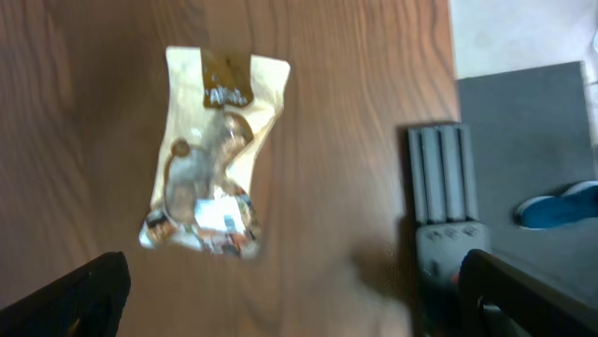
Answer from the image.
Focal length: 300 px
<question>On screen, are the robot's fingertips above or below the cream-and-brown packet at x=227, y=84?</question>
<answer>below</answer>
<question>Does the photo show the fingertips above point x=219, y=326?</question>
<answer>yes</answer>
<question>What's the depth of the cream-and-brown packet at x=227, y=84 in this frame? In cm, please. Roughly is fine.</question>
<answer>33</answer>
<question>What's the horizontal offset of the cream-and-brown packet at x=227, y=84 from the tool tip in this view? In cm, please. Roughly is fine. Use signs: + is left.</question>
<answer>8</answer>
